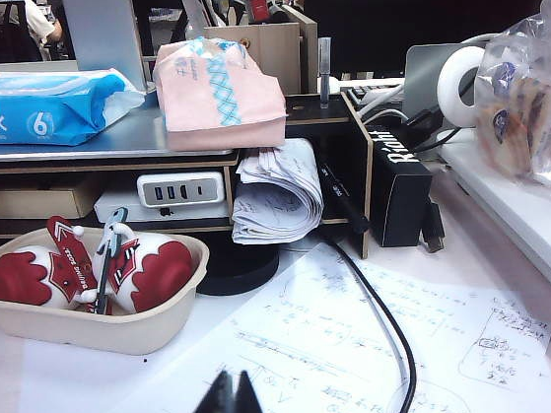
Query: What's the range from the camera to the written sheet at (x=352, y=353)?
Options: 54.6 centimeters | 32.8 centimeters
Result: 32.8 centimeters
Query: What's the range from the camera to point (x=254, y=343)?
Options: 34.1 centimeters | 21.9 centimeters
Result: 34.1 centimeters
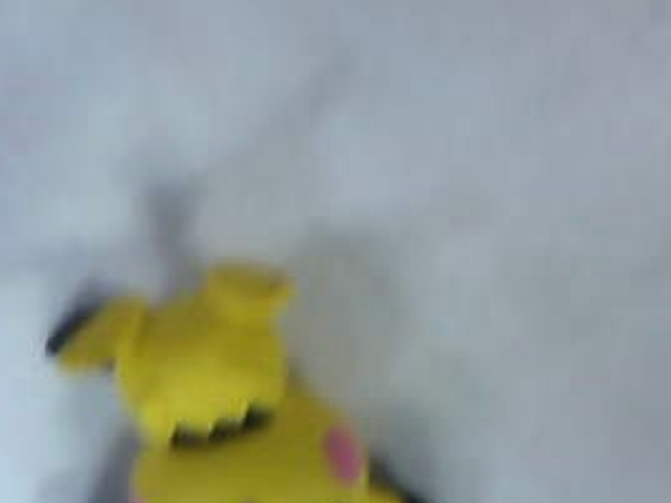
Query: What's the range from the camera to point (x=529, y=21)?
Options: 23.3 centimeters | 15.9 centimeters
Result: 15.9 centimeters
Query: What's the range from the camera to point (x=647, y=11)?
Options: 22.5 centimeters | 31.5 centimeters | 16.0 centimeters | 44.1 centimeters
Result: 16.0 centimeters
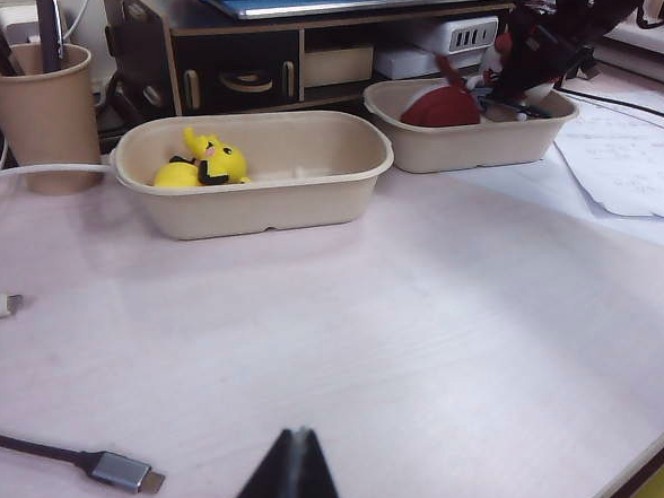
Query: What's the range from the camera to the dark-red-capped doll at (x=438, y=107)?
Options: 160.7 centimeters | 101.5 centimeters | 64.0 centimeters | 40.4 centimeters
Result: 40.4 centimeters
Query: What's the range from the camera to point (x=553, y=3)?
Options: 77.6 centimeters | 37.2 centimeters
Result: 37.2 centimeters
